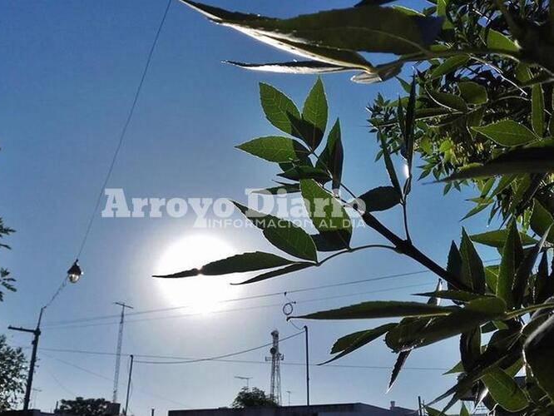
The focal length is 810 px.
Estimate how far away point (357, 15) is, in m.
0.455
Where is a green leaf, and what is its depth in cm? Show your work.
Location: (379, 310)
Opposite edges: (294, 317), (451, 309)
Size in the image = sqrt((451 - 294)^2 + (317 - 309)^2) = 157 px
Real size: about 9.0 cm
Depth = focal length * real size / size in the image = 810 * 9.0 / 157 = 46.4 cm
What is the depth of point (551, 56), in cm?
45.5
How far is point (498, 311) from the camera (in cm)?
46.2
